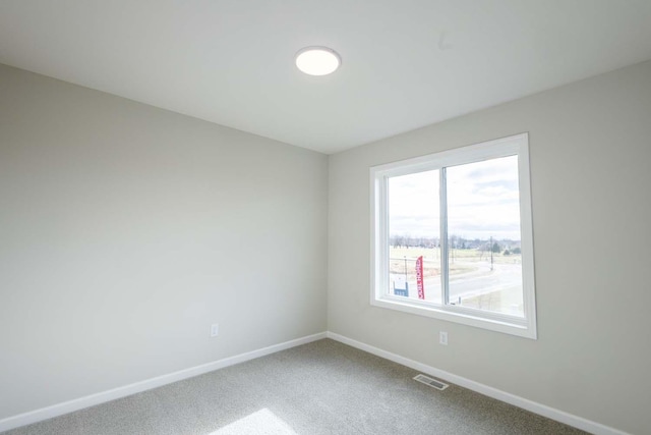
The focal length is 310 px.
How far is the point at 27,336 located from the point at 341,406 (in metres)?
2.35

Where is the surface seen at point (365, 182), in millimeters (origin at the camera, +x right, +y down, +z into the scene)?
(495, -426, 3857)

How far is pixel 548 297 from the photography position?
7.91ft

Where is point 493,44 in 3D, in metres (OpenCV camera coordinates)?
(1.03, -1.05, 1.91)

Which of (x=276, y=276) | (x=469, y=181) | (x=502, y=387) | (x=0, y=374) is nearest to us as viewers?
(x=0, y=374)

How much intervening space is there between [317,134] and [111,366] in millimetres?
2897

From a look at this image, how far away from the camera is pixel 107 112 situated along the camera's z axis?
261 cm

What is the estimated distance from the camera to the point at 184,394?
2.63m

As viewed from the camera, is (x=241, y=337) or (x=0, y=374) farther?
(x=241, y=337)

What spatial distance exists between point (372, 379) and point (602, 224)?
2235 mm

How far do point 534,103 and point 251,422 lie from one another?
3.28m

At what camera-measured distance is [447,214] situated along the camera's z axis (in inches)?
127

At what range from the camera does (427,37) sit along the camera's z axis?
6.09 feet

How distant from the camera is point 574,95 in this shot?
2348 mm

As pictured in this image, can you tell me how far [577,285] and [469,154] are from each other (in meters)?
1.37

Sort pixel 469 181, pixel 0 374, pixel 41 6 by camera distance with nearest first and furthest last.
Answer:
pixel 41 6 < pixel 0 374 < pixel 469 181

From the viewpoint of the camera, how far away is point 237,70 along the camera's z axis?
2.24 m

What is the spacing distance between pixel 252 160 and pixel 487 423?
3190mm

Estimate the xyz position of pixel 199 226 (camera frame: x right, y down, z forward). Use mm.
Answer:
(-1244, 91, 3102)

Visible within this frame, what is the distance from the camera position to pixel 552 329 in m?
2.38

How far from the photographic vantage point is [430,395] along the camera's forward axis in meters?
2.65

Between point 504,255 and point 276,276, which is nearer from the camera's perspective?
point 504,255

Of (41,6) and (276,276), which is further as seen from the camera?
(276,276)
